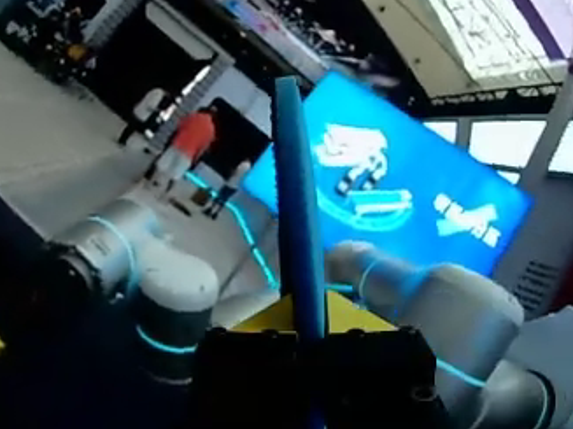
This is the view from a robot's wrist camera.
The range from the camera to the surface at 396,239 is 139 cm.
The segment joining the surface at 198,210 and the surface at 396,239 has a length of 536 cm.
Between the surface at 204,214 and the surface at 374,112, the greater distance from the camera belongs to the surface at 204,214.
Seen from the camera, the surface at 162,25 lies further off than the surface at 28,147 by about 288 cm.
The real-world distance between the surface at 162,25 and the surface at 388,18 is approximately 413 cm.
